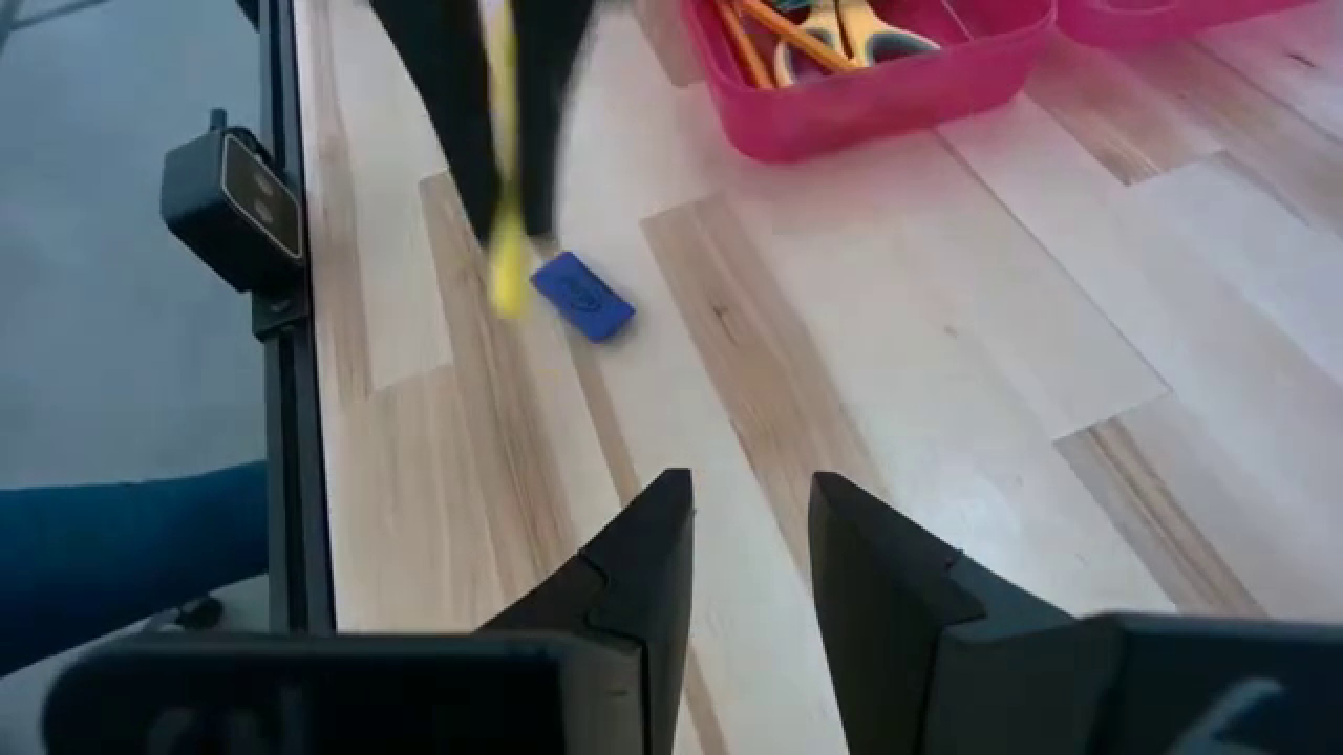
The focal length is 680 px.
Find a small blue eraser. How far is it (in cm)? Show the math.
Location: (584, 300)
Endpoints: (563, 316), (598, 277)
Apparent size = sqrt((598 - 563)**2 + (316 - 277)**2) = 52 px
True size ~ 2.1 cm
Depth = focal length * true size / apparent size = 680 * 2.1 / 52 = 27.5 cm
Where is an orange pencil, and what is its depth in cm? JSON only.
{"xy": [819, 51], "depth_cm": 29.5}
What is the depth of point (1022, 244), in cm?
25.3
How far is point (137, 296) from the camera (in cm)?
159.0
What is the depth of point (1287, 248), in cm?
23.5
